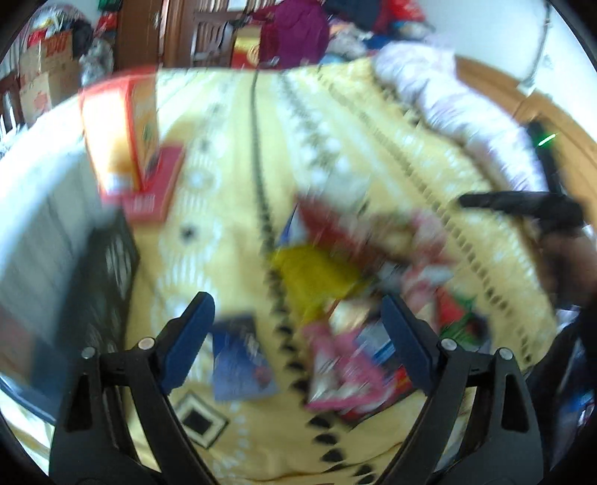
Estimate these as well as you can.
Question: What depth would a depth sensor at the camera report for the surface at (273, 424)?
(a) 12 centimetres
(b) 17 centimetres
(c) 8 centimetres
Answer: a

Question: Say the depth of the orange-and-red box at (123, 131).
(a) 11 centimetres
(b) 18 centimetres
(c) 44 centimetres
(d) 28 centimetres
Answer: b

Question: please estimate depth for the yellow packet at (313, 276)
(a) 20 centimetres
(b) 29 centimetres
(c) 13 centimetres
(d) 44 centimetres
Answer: a

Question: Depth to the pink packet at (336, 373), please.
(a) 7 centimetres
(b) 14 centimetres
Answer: b

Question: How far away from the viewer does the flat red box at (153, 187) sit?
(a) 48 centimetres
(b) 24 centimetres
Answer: b

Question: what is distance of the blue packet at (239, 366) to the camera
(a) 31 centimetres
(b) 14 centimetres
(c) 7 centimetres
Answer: b

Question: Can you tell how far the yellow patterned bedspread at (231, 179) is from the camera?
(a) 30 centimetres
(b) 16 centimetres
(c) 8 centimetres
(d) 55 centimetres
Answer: a

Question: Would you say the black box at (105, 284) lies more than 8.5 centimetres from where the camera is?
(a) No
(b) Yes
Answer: b

